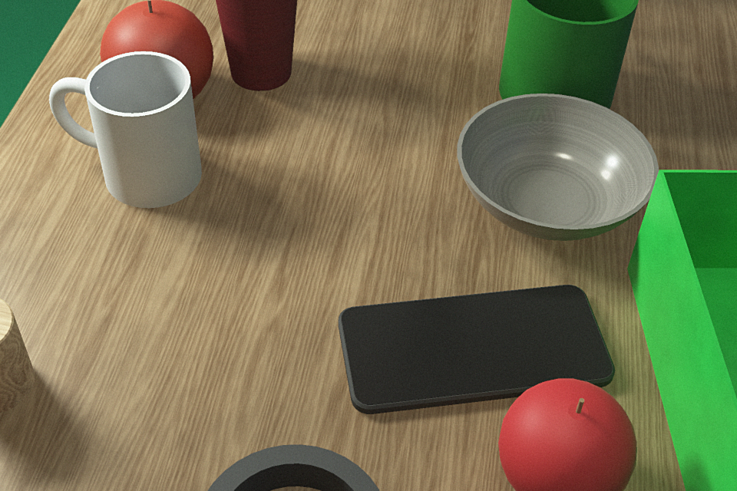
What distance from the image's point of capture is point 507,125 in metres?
0.724

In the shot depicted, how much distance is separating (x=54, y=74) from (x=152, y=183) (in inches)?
6.95

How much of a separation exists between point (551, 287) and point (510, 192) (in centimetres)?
9.2

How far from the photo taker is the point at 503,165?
0.721 metres

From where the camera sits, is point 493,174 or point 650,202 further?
point 493,174

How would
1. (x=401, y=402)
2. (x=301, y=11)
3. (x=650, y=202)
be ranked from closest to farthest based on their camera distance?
(x=401, y=402)
(x=650, y=202)
(x=301, y=11)

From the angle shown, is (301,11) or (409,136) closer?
(409,136)

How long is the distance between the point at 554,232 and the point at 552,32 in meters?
0.155

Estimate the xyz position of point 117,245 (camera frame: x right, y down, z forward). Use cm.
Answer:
(-16.5, 0.0, 66.9)

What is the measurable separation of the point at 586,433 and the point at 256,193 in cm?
30.3

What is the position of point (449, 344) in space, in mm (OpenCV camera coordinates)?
(49, 59, 611)

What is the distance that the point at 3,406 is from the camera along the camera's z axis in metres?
0.575

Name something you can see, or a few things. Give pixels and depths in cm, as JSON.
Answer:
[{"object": "phone", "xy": [470, 347], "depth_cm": 60.9}]

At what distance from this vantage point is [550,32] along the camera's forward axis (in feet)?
2.317

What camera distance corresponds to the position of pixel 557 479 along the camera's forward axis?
503mm

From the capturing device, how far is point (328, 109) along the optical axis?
770 mm

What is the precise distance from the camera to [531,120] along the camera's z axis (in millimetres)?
729

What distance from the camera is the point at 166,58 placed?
67.5 centimetres
